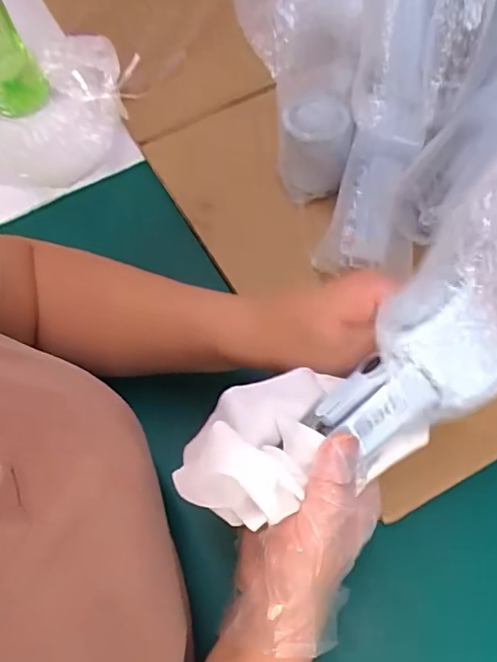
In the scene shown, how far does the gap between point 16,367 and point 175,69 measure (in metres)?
0.423

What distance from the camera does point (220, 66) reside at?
1.971 feet

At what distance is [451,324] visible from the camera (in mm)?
259

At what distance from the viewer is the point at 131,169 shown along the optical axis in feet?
1.930

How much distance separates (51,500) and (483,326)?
0.758 feet

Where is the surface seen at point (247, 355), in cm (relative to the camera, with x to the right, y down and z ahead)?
(0.1, 2.0, 35.4)

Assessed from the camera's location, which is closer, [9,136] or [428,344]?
[428,344]

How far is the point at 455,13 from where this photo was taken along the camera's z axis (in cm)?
44.1

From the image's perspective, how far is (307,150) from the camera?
489 mm

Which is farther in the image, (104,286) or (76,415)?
(104,286)

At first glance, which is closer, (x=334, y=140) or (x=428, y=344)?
(x=428, y=344)

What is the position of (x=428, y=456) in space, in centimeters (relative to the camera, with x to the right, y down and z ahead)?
(13.8, 9.8, 38.7)

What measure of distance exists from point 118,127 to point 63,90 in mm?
74

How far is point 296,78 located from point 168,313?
0.908 ft

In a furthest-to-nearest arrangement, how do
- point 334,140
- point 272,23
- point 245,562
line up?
point 272,23
point 334,140
point 245,562

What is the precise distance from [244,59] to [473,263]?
0.422m

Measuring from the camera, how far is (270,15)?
600mm

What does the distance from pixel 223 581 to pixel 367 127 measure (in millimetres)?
380

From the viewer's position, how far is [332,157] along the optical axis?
48.2 centimetres

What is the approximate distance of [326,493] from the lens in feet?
0.860

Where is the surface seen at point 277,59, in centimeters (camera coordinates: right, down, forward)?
(3.4, -26.1, 60.4)

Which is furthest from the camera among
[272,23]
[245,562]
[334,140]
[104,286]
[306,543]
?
[272,23]

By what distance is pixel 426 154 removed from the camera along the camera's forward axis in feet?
1.460
